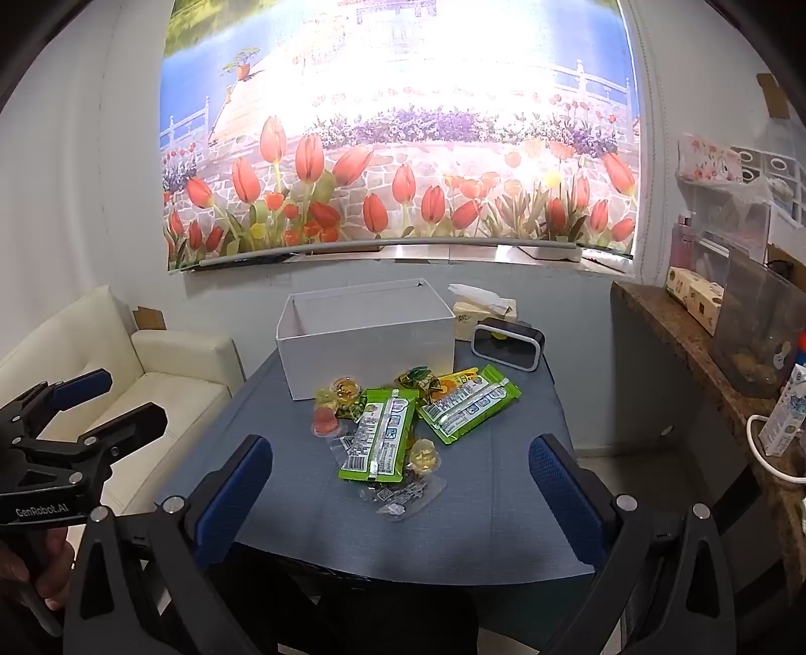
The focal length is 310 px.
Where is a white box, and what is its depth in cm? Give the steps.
Location: (365, 333)
Edges: (278, 349), (453, 324)
Apparent size = sqrt((453 - 278)**2 + (349 - 324)**2) = 177 px
Real size ~ 27.9 cm
Depth = focal length * real size / apparent size = 310 * 27.9 / 177 = 48.9 cm
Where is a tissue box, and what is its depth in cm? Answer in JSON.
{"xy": [468, 315], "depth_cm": 61.8}
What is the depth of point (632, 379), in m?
0.814
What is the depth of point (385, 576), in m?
0.256
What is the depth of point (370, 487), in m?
0.351
